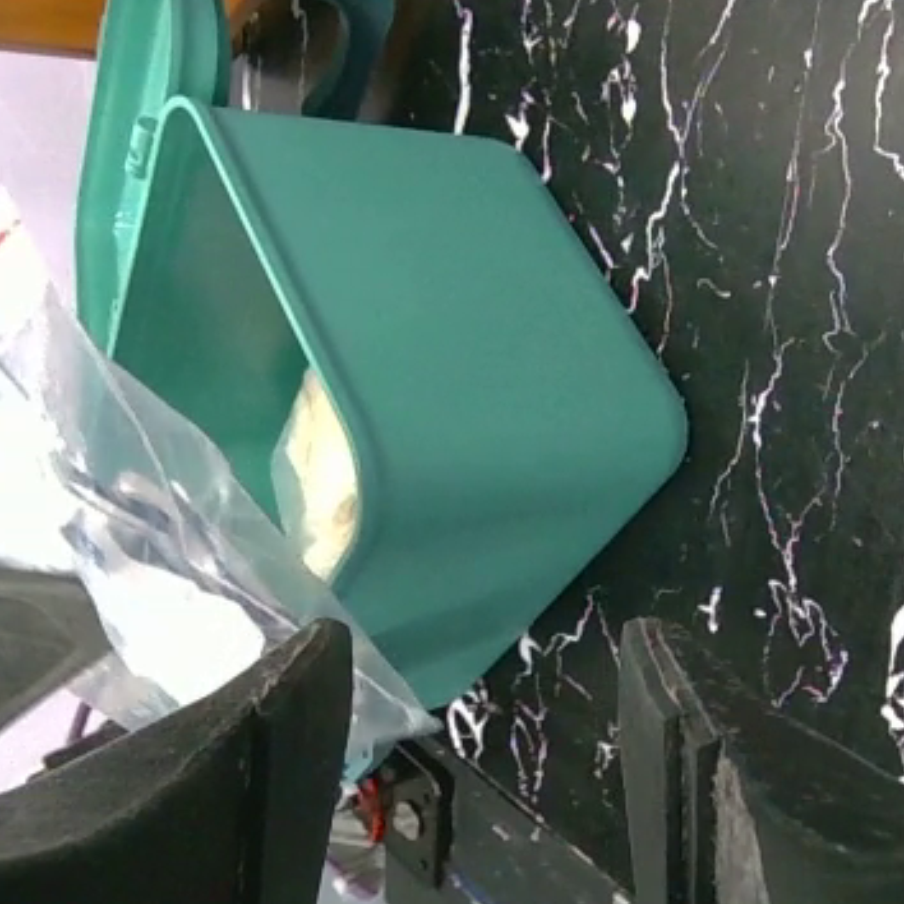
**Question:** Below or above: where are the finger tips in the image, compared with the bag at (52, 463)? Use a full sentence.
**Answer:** The finger tips appear below the bag at (52, 463) in the image.

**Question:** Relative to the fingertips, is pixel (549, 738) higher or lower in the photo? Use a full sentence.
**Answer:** Pixel (549, 738) is lower in the photo.

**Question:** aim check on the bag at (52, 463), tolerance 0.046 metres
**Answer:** no

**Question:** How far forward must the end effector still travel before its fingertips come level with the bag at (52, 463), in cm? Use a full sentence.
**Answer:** Ignoring sideways offset, the bag at (52, 463) is ahead of the fingertips along the tool axis by 3.6 centimetres.

